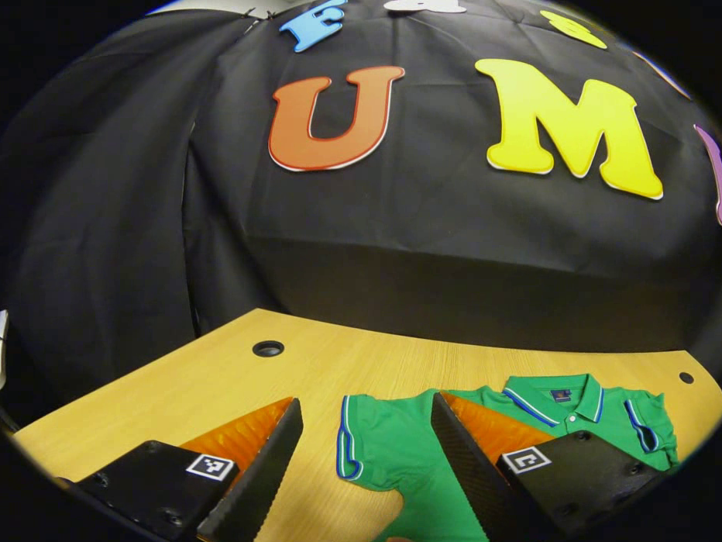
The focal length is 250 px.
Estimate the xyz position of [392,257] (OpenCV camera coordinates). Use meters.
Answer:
(0.051, -0.025, 0.403)

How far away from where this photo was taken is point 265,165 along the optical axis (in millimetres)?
431

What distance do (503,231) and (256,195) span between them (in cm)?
45.9

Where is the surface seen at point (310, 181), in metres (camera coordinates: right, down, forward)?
(-0.091, -0.183, 0.412)

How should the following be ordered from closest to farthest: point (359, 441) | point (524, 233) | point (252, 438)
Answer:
point (252, 438)
point (359, 441)
point (524, 233)

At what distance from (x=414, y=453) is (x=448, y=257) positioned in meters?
0.313

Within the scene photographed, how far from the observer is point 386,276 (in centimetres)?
41.8

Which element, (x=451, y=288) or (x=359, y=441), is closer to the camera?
(x=359, y=441)

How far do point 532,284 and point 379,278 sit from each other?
0.266 m

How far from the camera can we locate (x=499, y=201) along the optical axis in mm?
323

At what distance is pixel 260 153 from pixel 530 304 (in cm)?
60.6

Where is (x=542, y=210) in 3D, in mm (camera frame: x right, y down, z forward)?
(282, -109, 301)

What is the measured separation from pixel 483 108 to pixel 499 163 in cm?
11.9

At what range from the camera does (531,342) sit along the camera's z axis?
0.364 m

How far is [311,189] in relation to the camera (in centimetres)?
41.4

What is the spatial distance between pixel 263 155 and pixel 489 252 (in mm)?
469

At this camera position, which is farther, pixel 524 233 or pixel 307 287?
pixel 307 287

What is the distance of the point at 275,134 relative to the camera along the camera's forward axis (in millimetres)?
408

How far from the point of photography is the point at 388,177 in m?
0.368

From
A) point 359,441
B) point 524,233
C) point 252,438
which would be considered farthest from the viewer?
point 524,233

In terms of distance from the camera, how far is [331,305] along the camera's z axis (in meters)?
0.464

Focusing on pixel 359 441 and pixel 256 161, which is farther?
pixel 256 161

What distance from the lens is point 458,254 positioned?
0.365m
